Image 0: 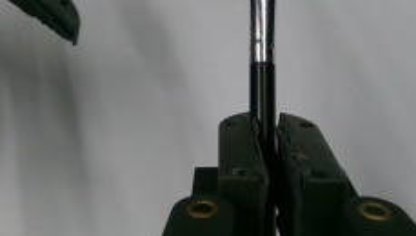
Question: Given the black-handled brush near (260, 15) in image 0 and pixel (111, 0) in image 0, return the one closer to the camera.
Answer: The black-handled brush near (260, 15) in image 0 is the nearer one.

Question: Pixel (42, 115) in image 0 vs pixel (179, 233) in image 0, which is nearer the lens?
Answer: Pixel (179, 233) in image 0 is nearer the lens.

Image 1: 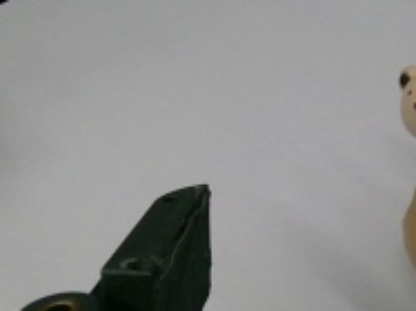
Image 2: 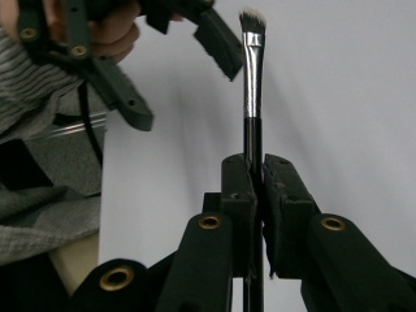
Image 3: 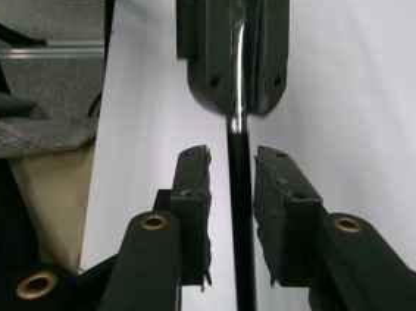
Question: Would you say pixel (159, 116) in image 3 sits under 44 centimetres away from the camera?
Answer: Yes.

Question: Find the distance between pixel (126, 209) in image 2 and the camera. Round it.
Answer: I'd say 25 centimetres.

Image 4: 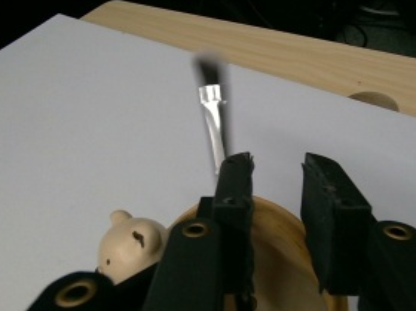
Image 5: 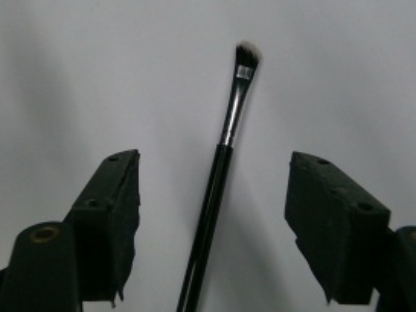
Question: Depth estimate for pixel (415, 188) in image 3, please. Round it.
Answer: The depth is 21 centimetres.

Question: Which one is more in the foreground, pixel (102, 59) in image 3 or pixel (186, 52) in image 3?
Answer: Pixel (186, 52) in image 3.

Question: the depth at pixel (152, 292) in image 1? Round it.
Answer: Maybe 7 centimetres.

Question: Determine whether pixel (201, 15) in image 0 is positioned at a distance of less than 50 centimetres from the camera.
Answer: Yes.

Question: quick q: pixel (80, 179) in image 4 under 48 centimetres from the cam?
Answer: Yes.

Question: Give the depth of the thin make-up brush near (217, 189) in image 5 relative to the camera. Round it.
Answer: The depth is 14 centimetres.

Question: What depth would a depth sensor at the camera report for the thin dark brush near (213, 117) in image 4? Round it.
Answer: 14 centimetres, roughly.

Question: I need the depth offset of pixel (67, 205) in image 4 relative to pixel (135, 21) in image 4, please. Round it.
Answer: -26 centimetres.

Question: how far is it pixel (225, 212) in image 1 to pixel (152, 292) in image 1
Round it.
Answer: About 20 centimetres.

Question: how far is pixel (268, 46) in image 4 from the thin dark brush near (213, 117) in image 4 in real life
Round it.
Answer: My estimate is 28 centimetres.

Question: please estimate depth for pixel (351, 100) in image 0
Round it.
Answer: It's roughly 21 centimetres from the lens.

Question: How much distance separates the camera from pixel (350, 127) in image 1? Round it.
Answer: Around 29 centimetres.

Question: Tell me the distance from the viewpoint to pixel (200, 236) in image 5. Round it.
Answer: The depth is 14 centimetres.

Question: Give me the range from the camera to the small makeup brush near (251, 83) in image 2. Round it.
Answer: The camera is 10 centimetres from the small makeup brush near (251, 83) in image 2.

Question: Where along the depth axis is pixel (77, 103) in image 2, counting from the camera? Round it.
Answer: Depth: 126 centimetres.

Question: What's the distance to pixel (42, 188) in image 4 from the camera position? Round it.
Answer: Close to 31 centimetres.

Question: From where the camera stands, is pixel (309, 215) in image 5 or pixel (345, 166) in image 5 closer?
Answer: Pixel (309, 215) in image 5, I think.

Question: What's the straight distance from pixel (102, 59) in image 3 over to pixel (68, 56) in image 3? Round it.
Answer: I get 12 centimetres.

